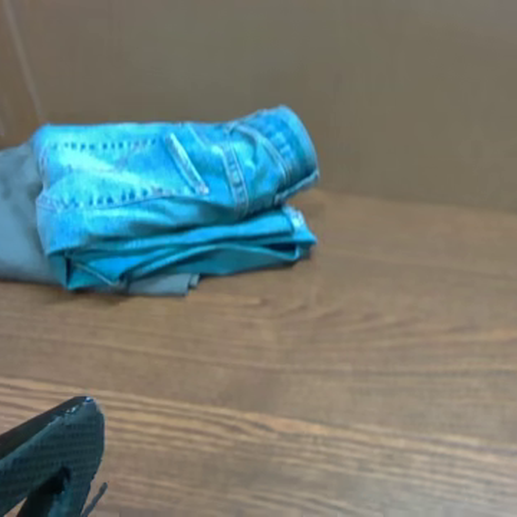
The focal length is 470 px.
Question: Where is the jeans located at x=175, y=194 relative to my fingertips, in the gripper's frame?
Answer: Left: 0.127 m / down: 0.050 m / forward: 0.302 m.

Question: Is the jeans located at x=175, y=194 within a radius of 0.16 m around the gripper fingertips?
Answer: No.

